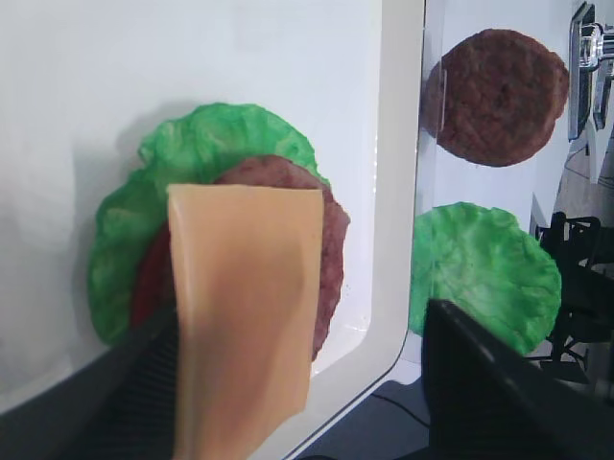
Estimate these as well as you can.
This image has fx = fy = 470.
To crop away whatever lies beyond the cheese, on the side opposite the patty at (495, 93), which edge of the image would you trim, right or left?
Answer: left
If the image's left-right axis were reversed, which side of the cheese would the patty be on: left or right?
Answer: left
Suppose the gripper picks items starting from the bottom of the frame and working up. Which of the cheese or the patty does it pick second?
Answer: the patty
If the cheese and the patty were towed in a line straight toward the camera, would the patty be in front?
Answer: no
